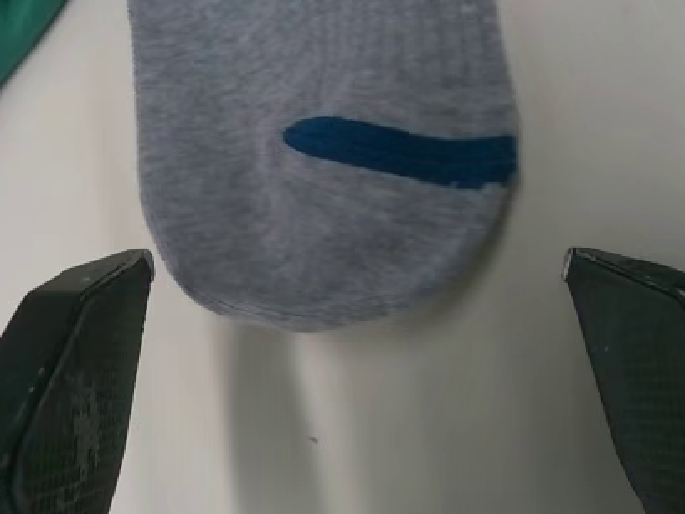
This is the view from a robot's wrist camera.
Input: Does point (581, 193) sit beyond the 9 inches mark from the camera? (Y/N)
Output: N.
Input: If you measured from the camera, how much farther would point (91, 9) be than point (551, 484) (inches)?
Output: 2.8 inches.
Input: camera to point (377, 278) distance pls
Use inches.
Output: 4.2 inches.
Input: Please tell me the depth of point (298, 5) as seen from the camera. Use inches.
Output: 4.9 inches.
Input: depth from camera for point (330, 91)
Use inches.
Output: 4.4 inches.
Input: Would point (474, 432) be more than 3 inches from the camera in this shot? (Y/N)
Output: Y.
